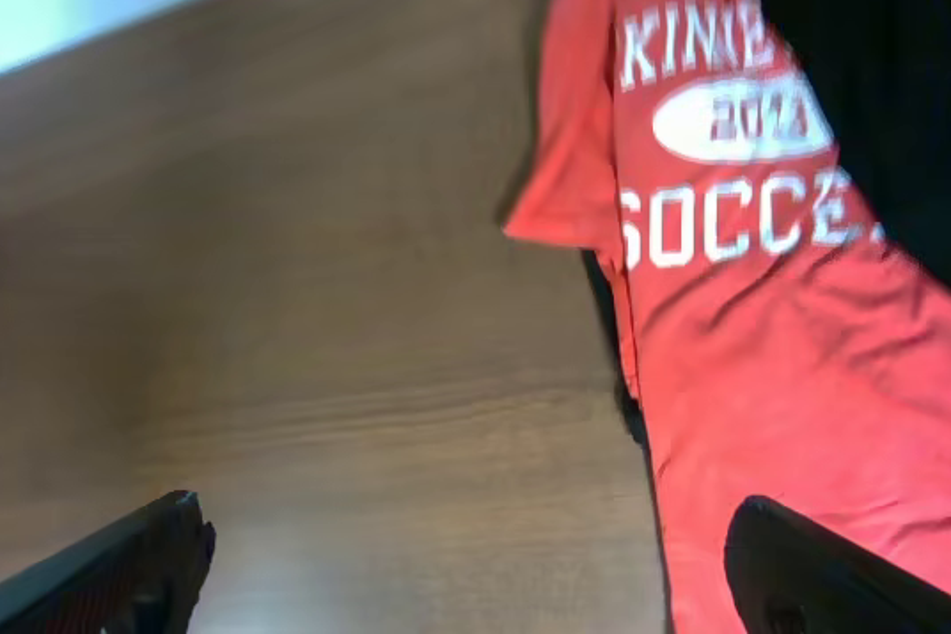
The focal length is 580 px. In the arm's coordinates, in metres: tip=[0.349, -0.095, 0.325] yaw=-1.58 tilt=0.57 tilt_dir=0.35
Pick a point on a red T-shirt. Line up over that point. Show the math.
Red T-shirt: pixel (836, 402)
Where the gripper would land: (572, 406)
Offset right in the image ≈ 0.167 m
Offset up in the image ≈ 0.006 m
Image right, in the arm's axes = (cos(yaw), sin(yaw)) = (cos(-1.58), sin(-1.58)) = (-0.009, -1.000)
Image up, in the arm's axes = (-sin(yaw), cos(yaw)) = (1.000, -0.009)
Move = offset right × image right + offset up × image up = 0.167 × (-0.009, -1.000) + 0.006 × (1.000, -0.009) = (0.004, -0.167) m
Target = tip + move = (0.349, -0.095) + (0.004, -0.167) = (0.353, -0.262) m
Distance to move = √(0.004² + (-0.167)²) = 0.167 m
Already lined up (within 0.02 m)? 0.167 ≥ 0.02, so no
